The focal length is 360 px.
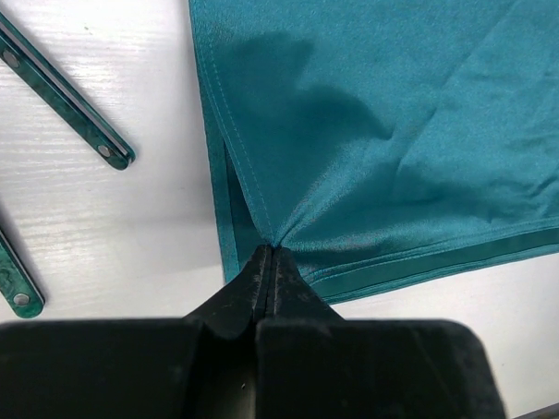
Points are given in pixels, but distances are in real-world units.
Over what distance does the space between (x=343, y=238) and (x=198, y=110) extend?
104 mm

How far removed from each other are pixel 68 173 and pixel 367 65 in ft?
0.496

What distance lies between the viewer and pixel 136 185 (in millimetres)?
177

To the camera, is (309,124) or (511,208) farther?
(511,208)

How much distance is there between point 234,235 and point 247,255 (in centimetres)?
1.4

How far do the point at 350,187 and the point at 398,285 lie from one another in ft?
0.298

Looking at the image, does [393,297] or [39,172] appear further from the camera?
[393,297]

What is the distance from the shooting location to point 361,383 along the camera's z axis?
3.0 centimetres

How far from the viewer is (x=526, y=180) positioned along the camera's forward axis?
0.807 feet

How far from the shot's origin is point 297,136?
0.181 meters

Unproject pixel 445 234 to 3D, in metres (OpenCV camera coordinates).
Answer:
(0.112, 0.017, 0.241)

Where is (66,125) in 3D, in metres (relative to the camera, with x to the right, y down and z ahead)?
(-0.094, -0.037, 0.160)

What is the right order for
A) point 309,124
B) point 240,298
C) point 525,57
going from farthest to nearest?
point 525,57 > point 309,124 > point 240,298

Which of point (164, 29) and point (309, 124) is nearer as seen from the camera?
point (164, 29)

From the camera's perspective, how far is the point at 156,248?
0.625 feet

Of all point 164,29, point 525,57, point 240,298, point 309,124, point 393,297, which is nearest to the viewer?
point 240,298

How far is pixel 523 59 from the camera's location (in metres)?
0.204

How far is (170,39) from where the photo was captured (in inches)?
6.36

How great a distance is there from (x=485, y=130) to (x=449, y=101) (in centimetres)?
3.6

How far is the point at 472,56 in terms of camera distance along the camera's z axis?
0.643ft

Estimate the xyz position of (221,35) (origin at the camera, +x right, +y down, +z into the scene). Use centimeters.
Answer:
(-2.5, -7.6, 15.9)

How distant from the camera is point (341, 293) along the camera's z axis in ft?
0.751

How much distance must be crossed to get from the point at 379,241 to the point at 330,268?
0.035 meters
